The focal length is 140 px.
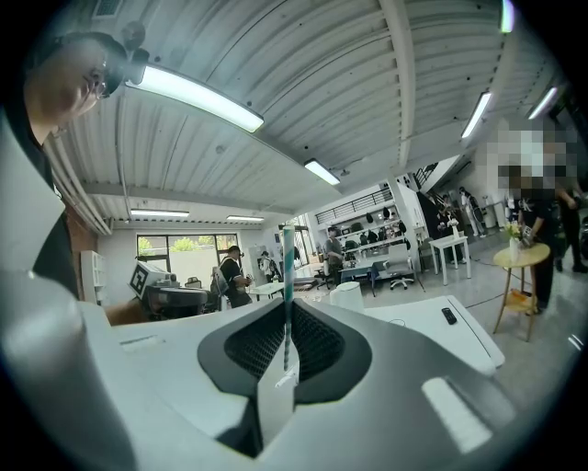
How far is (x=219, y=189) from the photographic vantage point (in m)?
2.699

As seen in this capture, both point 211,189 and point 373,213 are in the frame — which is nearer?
point 211,189

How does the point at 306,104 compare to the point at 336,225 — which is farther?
the point at 336,225

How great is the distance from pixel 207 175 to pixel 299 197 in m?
2.643

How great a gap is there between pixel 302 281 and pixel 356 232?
2597 mm

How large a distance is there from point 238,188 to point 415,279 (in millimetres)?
4454

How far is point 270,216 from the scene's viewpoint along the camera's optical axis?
5.197 metres

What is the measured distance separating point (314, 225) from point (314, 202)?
54.14 inches

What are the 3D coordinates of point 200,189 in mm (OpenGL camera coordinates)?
(-1852, 866, -2488)

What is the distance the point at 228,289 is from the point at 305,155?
2522mm

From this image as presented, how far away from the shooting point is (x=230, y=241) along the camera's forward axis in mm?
5268

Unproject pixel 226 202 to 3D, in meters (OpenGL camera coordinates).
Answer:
(-1.572, 0.714, -3.154)

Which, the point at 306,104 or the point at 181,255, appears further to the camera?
the point at 181,255

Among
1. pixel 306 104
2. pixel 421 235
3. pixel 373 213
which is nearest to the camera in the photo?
pixel 306 104

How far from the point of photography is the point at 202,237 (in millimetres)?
4499

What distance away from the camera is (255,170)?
7.837 ft

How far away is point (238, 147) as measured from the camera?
5.682 feet

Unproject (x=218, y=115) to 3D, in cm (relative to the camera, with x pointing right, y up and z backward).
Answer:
(-62.3, 99.6, -89.5)

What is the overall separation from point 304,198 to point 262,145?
282.9 centimetres

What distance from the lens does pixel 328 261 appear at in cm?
321.9

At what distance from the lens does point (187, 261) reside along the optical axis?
395.8 centimetres

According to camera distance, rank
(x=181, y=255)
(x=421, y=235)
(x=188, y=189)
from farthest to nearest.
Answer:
(x=421, y=235) > (x=181, y=255) > (x=188, y=189)

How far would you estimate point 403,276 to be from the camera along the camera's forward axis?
9.129 ft
